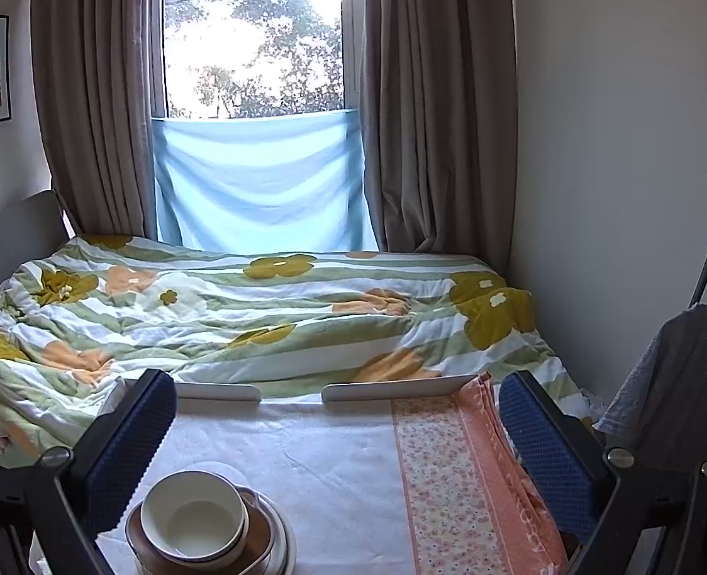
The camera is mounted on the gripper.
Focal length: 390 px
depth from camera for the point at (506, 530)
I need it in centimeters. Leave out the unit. 40.2
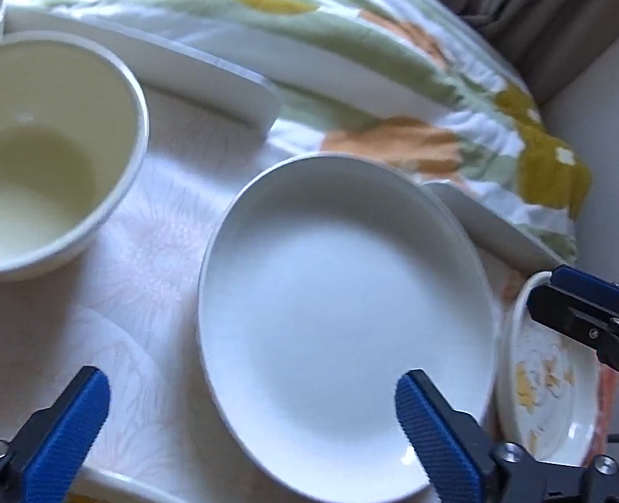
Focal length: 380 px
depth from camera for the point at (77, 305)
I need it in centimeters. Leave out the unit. 14.9
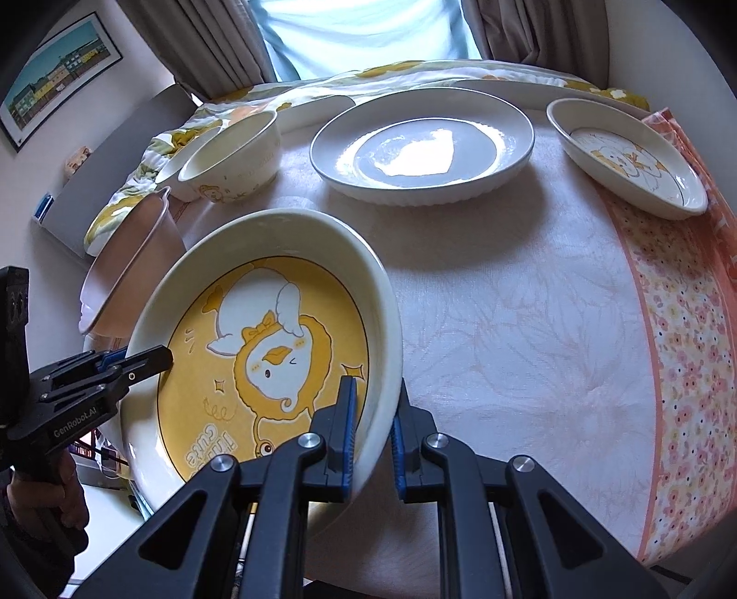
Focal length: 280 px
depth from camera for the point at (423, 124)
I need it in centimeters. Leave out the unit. 23.1
